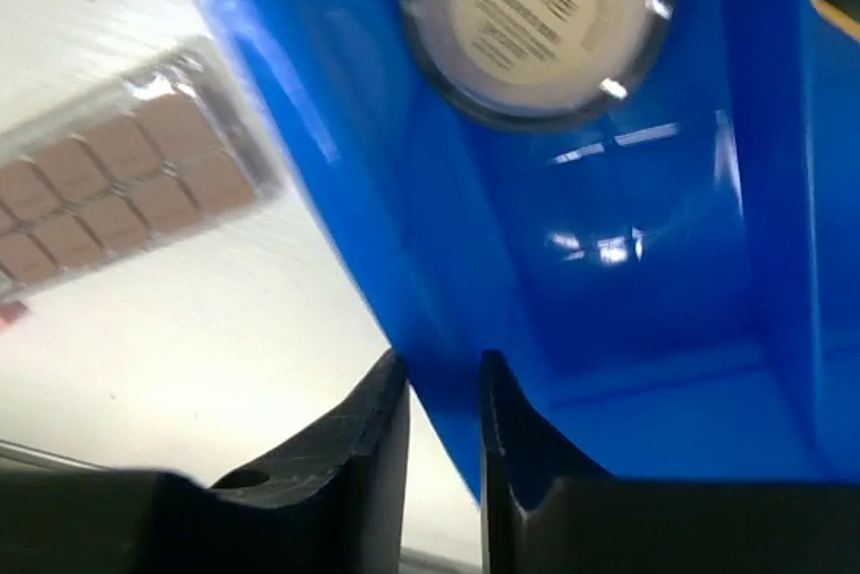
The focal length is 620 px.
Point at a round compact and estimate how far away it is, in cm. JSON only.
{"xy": [538, 10], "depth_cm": 13.8}
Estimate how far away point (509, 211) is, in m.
0.200
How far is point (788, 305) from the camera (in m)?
0.188
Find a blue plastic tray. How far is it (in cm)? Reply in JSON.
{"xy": [713, 313], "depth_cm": 21.8}
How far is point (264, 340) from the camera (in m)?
0.246
